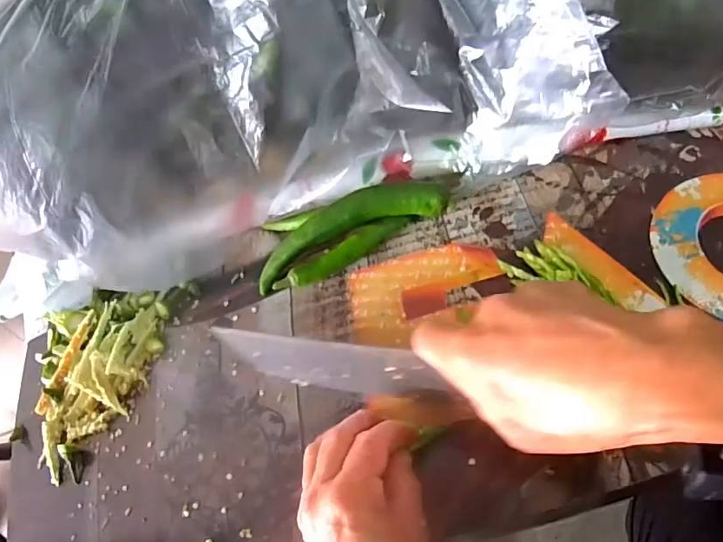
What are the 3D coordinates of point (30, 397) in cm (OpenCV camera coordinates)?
(-35.9, 11.6, 47.8)

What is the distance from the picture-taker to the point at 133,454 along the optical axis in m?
0.378

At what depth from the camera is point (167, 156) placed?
46.8cm

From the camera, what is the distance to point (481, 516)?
274 mm

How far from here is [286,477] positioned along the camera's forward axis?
326mm

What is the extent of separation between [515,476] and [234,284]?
10.91 inches

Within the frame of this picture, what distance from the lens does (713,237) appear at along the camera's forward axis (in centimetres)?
32.3

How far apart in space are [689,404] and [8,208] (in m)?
0.402

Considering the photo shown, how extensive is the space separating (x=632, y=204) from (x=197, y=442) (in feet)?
1.209

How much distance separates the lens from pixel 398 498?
26.9cm

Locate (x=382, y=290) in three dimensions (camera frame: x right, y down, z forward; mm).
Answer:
(16, 14, 387)

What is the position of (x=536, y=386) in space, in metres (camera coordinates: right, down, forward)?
(0.064, 0.042, 0.186)

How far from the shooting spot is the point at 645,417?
0.511ft

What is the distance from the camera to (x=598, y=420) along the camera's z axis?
0.168 meters

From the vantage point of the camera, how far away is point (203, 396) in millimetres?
385
